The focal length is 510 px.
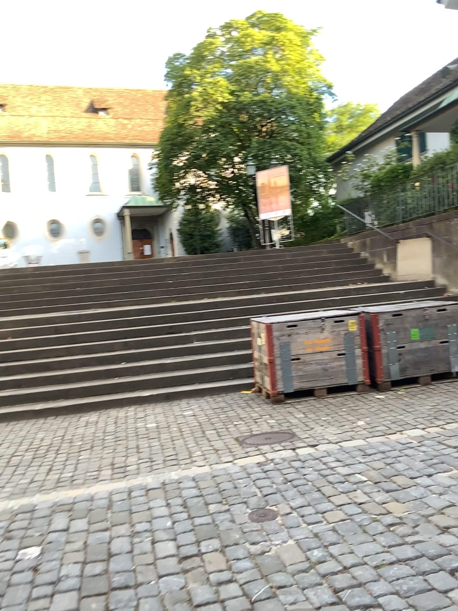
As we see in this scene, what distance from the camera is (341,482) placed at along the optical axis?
349cm

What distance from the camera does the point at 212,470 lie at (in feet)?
13.1

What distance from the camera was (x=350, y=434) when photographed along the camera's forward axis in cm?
451

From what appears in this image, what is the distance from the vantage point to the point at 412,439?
13.8ft

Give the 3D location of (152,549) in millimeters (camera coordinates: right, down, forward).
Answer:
(-418, 1386, 2811)

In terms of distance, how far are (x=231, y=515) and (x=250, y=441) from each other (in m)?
1.46

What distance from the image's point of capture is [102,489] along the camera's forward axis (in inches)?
150

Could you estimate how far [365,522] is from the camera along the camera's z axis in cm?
287

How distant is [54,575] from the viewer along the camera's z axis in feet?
8.59

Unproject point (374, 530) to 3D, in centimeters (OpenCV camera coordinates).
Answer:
(80, 126, 277)

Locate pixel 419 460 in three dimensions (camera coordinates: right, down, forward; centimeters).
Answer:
(141, 119, 373)

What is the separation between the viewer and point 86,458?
179 inches

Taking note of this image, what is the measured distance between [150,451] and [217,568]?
6.95ft

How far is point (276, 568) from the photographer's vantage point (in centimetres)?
251
